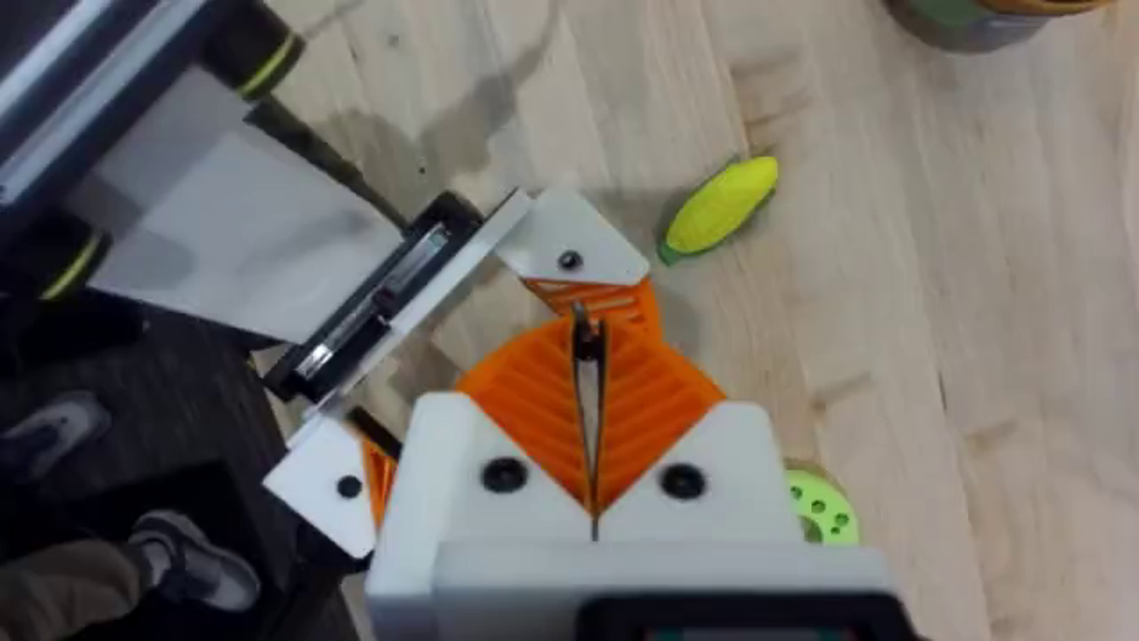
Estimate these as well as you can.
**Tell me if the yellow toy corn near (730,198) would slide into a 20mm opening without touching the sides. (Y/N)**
N

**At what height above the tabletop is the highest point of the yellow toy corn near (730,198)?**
30mm

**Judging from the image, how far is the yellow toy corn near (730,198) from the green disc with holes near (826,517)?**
226mm

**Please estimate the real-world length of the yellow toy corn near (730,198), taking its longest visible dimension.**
93mm

